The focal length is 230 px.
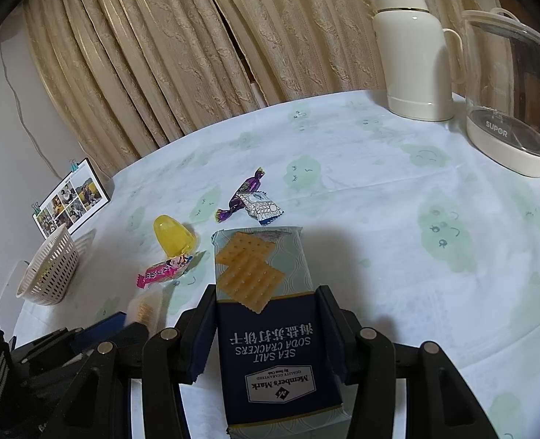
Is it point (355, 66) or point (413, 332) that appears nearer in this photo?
point (413, 332)

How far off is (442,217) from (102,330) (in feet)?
0.927

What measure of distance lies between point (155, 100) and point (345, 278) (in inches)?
38.41

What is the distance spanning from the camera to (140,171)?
1.666ft

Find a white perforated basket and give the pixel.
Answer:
[50,274]

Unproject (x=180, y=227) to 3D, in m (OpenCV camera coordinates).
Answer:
(-0.089, 0.007, 0.212)

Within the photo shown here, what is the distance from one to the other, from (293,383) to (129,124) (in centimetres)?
113.9

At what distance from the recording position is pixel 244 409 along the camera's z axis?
0.225ft

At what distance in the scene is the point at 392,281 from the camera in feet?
0.410

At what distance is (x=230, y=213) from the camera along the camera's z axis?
0.772 feet

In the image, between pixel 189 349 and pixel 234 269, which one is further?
pixel 234 269

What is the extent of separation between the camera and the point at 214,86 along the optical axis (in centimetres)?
73.2

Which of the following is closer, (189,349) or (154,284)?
(189,349)

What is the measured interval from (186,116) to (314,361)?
0.961 metres

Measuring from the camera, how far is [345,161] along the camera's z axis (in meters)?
0.242

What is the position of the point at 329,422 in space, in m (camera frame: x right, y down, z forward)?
(0.027, 0.087, 0.065)

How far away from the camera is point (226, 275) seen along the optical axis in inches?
4.39

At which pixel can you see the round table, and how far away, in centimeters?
[379, 203], 17.9 centimeters

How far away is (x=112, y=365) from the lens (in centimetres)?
5.1
